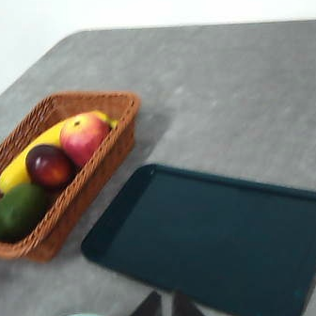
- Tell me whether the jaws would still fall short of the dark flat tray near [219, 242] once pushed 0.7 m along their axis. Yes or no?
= No
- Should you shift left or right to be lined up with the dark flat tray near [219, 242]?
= right
